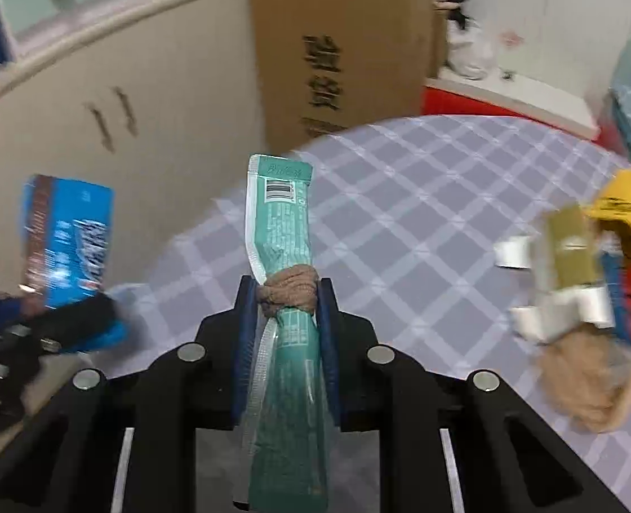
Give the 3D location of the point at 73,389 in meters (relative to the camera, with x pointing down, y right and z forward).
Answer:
(0.033, -0.054, 0.062)

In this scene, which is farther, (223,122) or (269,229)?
(223,122)

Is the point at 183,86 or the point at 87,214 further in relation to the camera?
the point at 183,86

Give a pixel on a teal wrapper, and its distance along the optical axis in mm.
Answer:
[282,249], 136 mm

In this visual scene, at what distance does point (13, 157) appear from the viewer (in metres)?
0.437

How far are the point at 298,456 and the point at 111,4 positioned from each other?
2.895ft

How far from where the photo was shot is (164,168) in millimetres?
810

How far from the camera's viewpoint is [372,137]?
279 mm

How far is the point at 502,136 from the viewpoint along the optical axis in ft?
0.917

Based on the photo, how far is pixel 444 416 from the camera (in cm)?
7.1

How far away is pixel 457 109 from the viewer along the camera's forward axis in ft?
3.553

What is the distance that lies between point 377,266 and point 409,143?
0.131 m

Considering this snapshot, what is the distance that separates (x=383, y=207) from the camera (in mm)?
228

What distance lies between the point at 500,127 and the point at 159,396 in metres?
0.344

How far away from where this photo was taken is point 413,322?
0.176 meters

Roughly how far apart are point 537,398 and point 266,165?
0.602 ft

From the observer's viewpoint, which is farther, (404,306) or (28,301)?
(404,306)

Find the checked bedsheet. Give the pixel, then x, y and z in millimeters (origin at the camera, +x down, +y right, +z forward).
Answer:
[426,221], at (-21, 72, 219)

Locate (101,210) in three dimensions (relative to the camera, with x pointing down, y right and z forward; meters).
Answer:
(-0.021, -0.111, 0.156)

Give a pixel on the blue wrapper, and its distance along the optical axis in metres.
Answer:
(68, 243), 0.136 metres
